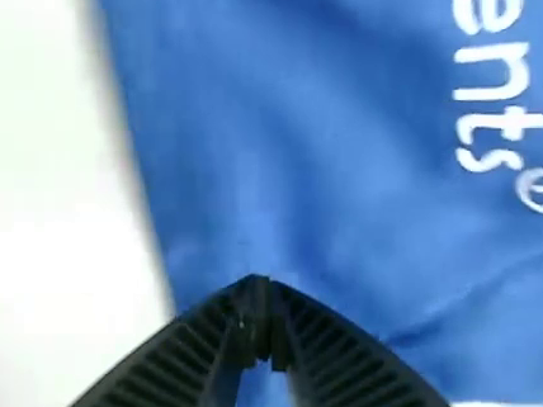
The cloth at (x=336, y=98) and the surface at (x=137, y=256) are 0.068 meters apart.
The estimated depth of the surface at (x=58, y=303) from the camera is 0.163 meters.
As far as I can tell, the surface at (x=65, y=297) is 0.163 meters from the camera.
The distance from the surface at (x=15, y=387) to the surface at (x=364, y=17) is 0.144 meters.
The actual distance between the surface at (x=65, y=297) and the surface at (x=58, y=165) is close to 0.039 meters.
In camera coordinates, the cloth at (x=336, y=98) has a depth of 0.140 meters.
The surface at (x=15, y=387) is farther from the camera than the surface at (x=58, y=165) by 0.026 meters.
